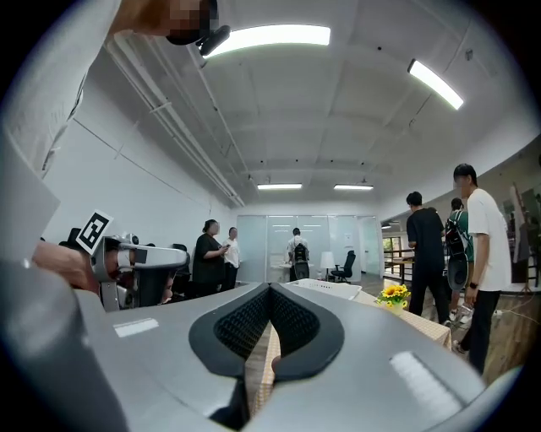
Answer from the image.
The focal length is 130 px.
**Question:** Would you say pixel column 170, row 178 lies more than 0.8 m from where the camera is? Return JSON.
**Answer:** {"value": true}

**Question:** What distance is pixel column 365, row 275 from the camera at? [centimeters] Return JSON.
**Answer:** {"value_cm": 375.5}

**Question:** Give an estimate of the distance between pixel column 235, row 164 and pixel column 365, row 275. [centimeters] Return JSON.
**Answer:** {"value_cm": 575.7}

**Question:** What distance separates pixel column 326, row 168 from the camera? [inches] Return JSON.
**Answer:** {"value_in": 132.6}

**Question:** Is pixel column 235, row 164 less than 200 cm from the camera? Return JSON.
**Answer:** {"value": false}

